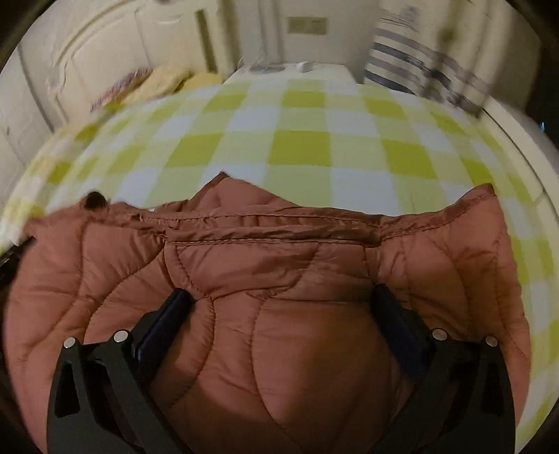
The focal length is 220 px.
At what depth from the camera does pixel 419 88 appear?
1.392ft

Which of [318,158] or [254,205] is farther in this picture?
[318,158]

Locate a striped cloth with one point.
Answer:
[412,63]

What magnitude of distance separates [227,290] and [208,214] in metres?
0.05

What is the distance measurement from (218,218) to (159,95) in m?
0.89

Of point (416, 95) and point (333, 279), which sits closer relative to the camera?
point (333, 279)

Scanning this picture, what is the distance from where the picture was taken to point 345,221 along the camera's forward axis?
0.430 feet

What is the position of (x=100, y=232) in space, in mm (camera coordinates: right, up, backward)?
(-151, -1, -136)

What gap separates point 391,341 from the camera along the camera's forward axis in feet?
0.27

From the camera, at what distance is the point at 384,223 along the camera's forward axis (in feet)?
0.44

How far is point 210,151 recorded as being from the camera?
0.21 metres

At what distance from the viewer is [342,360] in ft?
0.28

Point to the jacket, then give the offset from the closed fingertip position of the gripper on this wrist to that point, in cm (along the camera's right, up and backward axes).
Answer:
[279,279], offset (-0.1, 1.1, 1.7)

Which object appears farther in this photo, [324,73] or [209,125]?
[324,73]

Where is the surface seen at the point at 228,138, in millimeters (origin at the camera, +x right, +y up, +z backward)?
(-56, 102, -216)

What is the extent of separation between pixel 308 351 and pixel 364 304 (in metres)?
0.04

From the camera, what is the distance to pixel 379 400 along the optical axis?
7.2cm

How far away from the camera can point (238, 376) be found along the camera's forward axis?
85 mm

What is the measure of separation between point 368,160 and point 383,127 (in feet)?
0.24
